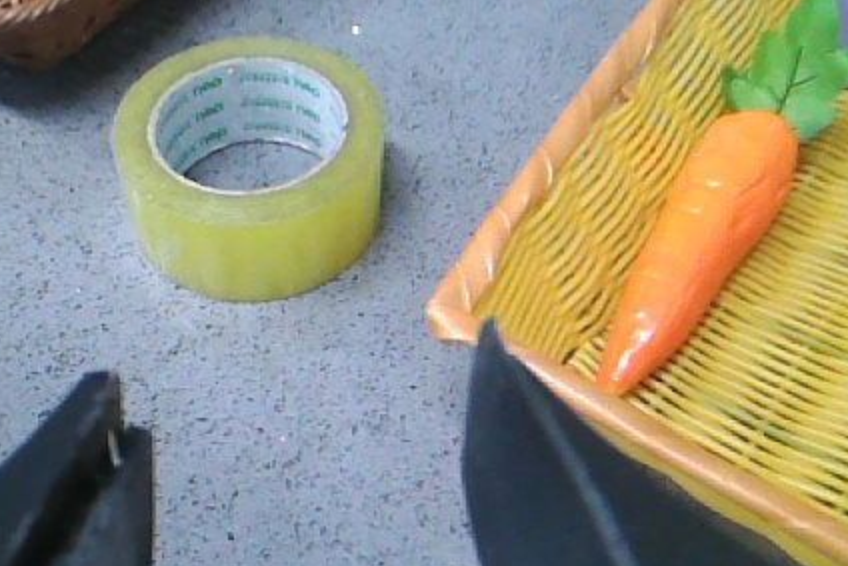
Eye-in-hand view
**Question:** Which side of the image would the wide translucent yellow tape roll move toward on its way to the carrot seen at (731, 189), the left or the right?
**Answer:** Right.

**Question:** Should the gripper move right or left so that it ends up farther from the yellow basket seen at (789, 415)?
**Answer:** Left.

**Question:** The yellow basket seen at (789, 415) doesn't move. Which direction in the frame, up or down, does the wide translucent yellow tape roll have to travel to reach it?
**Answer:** Down.

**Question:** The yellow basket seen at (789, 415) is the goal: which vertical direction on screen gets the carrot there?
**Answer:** Down.

